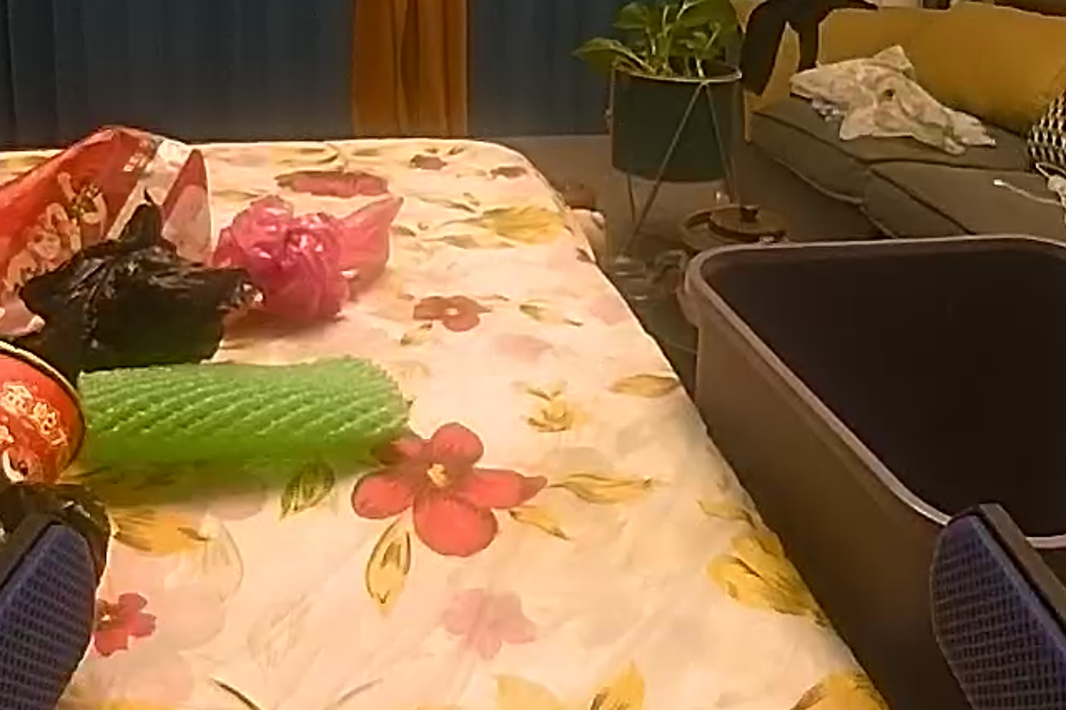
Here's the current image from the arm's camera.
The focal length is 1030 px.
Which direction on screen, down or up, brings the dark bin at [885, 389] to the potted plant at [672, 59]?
up
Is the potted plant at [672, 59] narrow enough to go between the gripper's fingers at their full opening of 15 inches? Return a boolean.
true
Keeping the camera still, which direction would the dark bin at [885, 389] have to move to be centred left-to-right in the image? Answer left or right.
left
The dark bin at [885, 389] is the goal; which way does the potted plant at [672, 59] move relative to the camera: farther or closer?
closer
